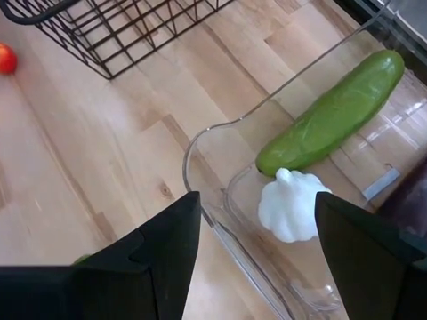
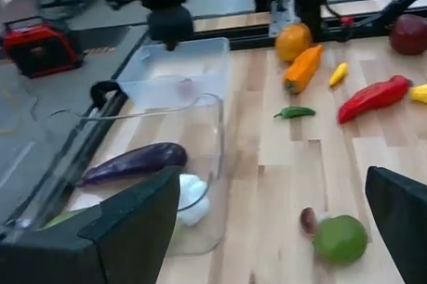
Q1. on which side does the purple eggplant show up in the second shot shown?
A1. left

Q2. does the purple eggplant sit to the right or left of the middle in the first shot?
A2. right

